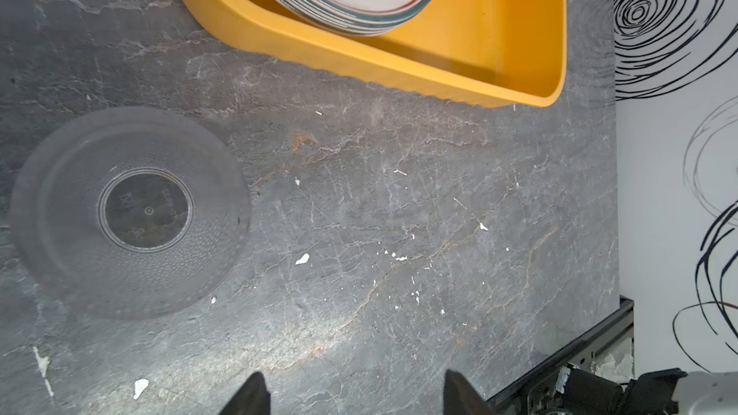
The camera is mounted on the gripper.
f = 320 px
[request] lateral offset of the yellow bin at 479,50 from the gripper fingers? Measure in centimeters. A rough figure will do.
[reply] 14 cm right, roughly.
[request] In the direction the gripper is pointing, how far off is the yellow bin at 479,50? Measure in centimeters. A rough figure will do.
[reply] The yellow bin at 479,50: 32 cm.
